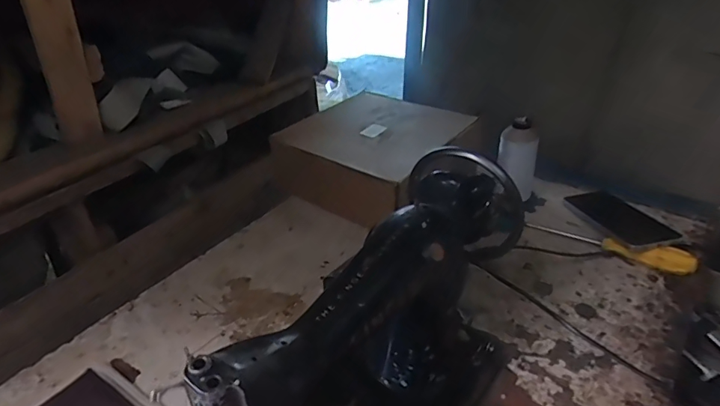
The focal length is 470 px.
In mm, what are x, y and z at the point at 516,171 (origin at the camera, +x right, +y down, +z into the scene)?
(248, -49, 747)

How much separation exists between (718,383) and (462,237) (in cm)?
42.4

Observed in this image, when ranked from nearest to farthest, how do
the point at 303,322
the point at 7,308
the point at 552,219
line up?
the point at 303,322
the point at 7,308
the point at 552,219

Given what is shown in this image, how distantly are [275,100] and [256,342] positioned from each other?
616mm

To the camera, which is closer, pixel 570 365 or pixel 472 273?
pixel 570 365

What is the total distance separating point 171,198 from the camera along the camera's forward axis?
3.826ft

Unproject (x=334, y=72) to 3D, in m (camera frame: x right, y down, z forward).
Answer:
(-0.083, -0.418, 1.502)

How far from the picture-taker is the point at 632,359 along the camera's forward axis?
0.505 meters

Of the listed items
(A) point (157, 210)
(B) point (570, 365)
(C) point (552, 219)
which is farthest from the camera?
(A) point (157, 210)

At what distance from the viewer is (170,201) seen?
3.827ft

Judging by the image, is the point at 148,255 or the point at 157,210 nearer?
the point at 148,255

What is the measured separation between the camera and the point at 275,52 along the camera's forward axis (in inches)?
33.57

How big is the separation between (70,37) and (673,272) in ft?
2.689

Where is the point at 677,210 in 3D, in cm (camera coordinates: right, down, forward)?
(50.8, 1.1, 75.1)

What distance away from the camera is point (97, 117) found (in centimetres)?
64.9

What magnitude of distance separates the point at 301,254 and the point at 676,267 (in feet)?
1.622

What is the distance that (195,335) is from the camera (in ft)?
1.815

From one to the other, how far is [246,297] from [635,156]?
0.993 m

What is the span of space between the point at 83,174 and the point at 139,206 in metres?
0.540

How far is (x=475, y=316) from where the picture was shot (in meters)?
0.570

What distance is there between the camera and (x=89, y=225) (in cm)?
65.4

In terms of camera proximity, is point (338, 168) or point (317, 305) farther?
point (338, 168)

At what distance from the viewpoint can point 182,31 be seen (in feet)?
2.595
